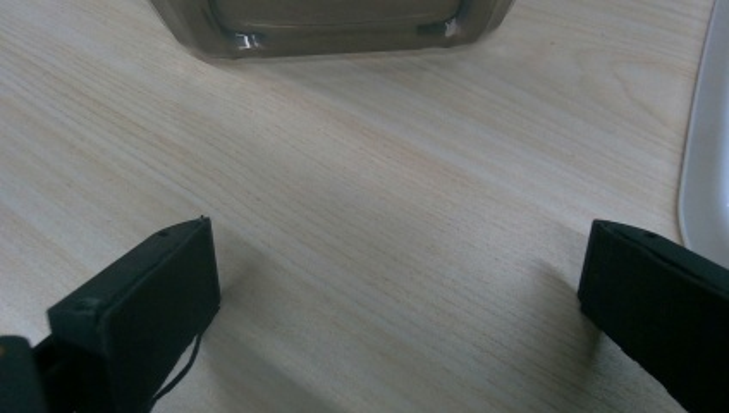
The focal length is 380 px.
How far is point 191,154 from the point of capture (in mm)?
118

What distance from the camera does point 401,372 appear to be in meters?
0.089

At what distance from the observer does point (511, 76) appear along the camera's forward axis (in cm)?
13.2

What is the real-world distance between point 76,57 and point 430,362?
0.161 metres

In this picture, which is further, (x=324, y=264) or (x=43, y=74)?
(x=43, y=74)

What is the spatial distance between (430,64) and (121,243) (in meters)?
0.115

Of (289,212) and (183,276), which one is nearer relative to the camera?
(183,276)

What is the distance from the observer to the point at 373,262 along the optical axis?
0.102 m

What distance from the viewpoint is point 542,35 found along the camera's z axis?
14.1 cm

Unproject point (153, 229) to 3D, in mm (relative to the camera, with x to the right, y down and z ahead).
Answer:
(-60, 7, 106)

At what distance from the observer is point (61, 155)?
0.386ft

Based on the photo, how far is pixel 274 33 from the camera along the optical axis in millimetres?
132

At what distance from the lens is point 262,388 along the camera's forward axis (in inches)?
3.47

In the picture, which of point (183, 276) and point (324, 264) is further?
point (324, 264)

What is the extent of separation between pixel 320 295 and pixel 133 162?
0.241 ft

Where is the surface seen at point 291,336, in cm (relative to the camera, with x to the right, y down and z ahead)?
(-1.8, 3.3, 9.3)

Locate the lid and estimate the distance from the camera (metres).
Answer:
[707, 147], 0.118 metres

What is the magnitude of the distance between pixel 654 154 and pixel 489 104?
53 mm
